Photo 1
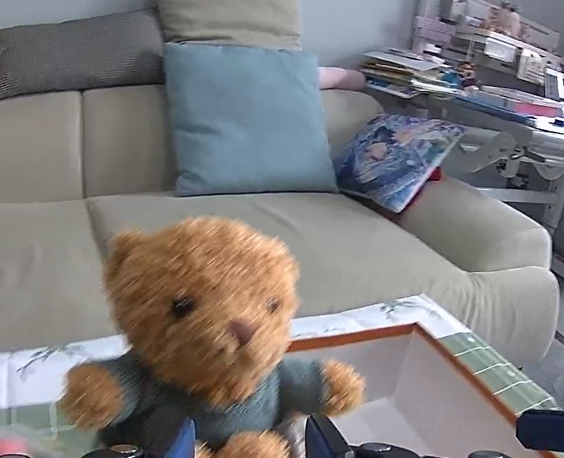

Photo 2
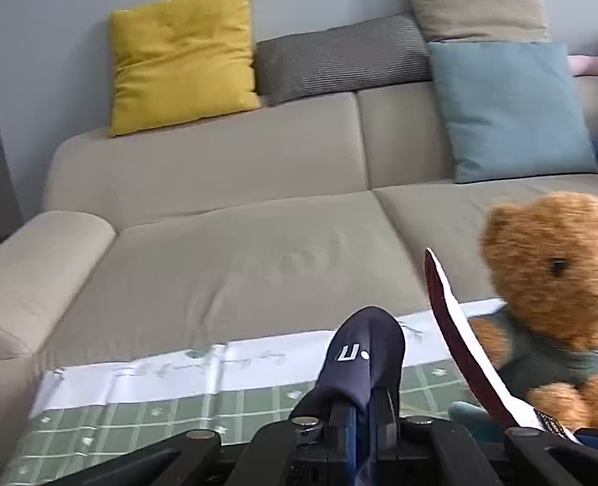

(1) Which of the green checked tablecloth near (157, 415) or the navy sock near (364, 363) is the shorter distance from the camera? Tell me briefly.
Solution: The navy sock is nearer.
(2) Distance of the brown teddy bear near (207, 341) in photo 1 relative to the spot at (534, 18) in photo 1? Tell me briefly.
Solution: Just about 2292 millimetres.
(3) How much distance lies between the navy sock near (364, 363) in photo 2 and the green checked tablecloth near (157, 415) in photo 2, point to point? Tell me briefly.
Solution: Estimated: 528 millimetres.
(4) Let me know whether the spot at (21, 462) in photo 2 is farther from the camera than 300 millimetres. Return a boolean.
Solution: True
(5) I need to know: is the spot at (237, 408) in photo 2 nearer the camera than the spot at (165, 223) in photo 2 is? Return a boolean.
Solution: True
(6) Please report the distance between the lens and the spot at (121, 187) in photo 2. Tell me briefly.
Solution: I'd estimate 1308 millimetres.
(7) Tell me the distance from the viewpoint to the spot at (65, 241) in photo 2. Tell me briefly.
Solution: Approximately 1121 millimetres.
